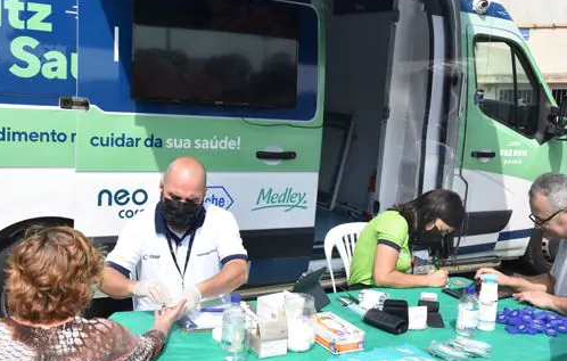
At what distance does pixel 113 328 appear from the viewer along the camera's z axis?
1.89 metres

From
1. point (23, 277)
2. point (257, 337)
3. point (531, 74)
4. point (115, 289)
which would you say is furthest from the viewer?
point (531, 74)

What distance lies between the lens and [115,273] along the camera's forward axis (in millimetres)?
2726

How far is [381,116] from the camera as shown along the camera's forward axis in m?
5.22

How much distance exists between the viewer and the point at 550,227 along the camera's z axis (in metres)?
2.82

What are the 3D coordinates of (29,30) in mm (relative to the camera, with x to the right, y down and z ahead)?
(-1316, -778, 3187)

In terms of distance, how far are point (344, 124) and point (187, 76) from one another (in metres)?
2.64

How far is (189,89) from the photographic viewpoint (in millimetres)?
3632

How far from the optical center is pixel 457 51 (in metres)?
4.74

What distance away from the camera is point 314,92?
161 inches

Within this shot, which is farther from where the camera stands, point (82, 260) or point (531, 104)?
point (531, 104)

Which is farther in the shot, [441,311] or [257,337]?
[441,311]

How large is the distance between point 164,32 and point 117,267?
56.2 inches

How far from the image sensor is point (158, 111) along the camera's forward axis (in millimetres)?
3579

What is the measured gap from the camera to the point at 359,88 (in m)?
5.88

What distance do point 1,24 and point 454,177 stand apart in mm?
3347

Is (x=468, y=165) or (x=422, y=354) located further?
(x=468, y=165)

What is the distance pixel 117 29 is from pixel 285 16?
106 centimetres

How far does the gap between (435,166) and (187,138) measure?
2128 mm

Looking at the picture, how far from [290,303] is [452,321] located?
2.53 ft

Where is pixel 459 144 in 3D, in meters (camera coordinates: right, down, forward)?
(1.35, -0.28, 4.83)

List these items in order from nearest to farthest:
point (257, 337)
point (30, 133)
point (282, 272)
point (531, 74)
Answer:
point (257, 337)
point (30, 133)
point (282, 272)
point (531, 74)

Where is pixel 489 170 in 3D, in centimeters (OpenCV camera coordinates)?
(165, -8, 504)
